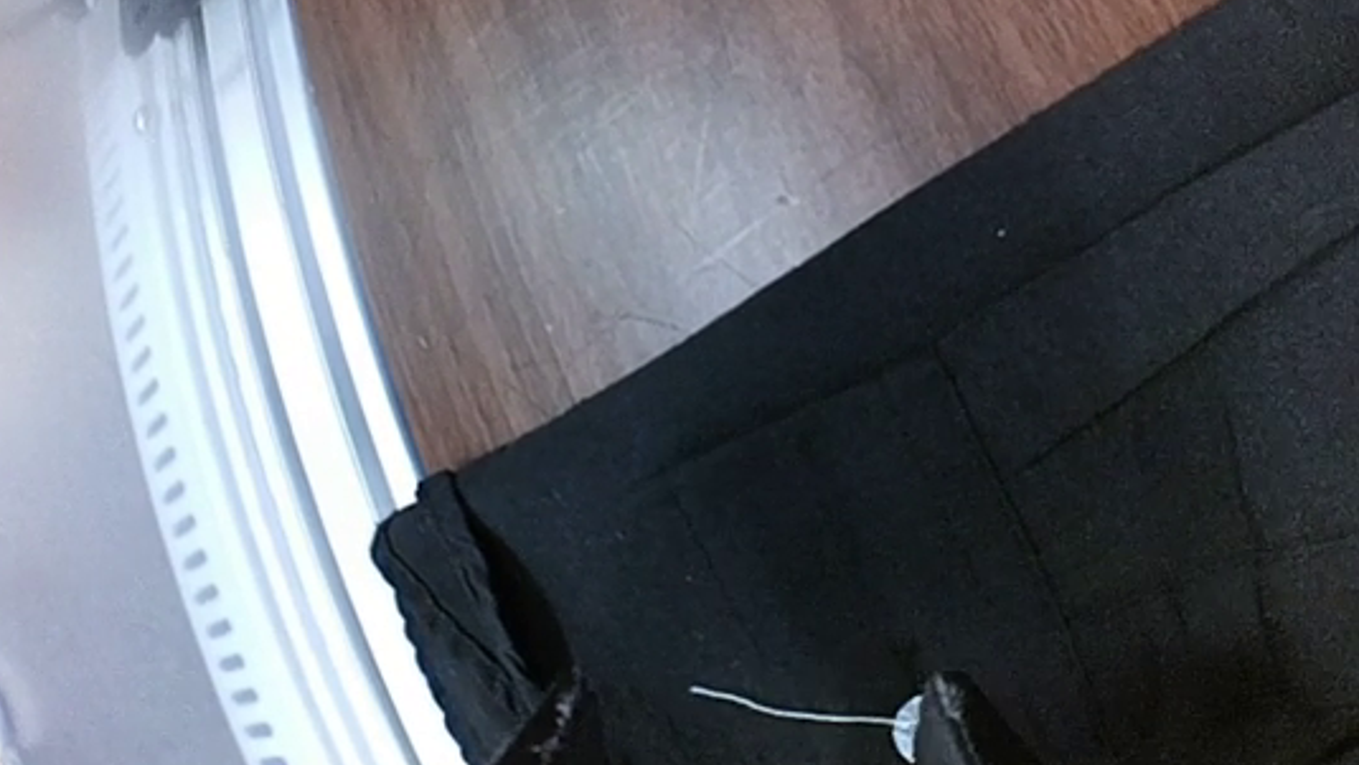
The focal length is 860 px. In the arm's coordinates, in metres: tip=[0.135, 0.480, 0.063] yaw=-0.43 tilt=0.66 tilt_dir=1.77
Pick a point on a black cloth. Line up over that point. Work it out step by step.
Black cloth: at (1144, 430)
Where the gripper would land: (866, 622)
Offset right in the image: about 0.042 m
Offset up in the image: about 0.030 m
Image right, in the arm's axes = (cos(yaw), sin(yaw)) = (cos(-0.43), sin(-0.43)) = (0.909, -0.417)
Image up, in the arm's axes = (-sin(yaw), cos(yaw)) = (0.417, 0.909)
Move = offset right * image right + offset up * image up = 0.042 * (0.909, -0.417) + 0.030 * (0.417, 0.909) = (0.051, 0.010) m
Goal = tip + move = (0.135, 0.480) + (0.051, 0.010) = (0.186, 0.490) m
Length of the move = sqrt(0.051^2 + 0.010^2) = 0.052 m
Lined up before the move (within 0.02 m)? 0.052 >= 0.02, so no
